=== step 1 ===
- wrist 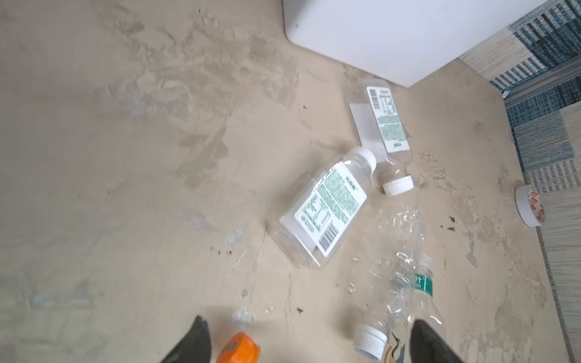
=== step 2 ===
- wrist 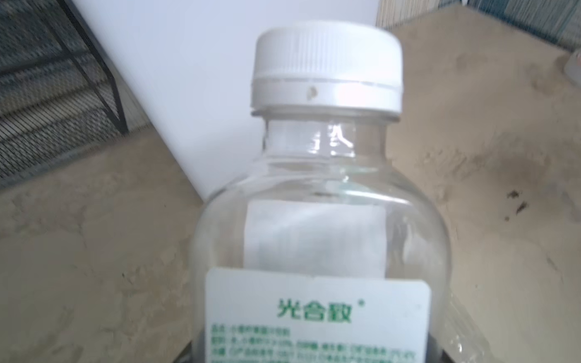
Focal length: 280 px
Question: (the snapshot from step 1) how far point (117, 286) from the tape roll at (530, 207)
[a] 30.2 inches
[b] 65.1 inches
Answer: [a]

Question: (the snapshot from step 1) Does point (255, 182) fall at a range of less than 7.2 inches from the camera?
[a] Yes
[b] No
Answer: [b]

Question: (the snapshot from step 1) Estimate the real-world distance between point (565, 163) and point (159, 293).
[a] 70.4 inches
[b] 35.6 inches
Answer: [b]

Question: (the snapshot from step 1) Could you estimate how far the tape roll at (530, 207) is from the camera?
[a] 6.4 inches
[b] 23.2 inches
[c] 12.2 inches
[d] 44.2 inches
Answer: [b]

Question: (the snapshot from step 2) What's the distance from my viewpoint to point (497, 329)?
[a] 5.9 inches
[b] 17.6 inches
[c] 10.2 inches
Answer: [c]

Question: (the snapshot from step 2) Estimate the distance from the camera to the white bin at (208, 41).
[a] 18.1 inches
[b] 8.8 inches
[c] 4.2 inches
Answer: [b]

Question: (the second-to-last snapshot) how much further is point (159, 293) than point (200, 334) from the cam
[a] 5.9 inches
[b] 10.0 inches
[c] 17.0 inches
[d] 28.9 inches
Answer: [a]

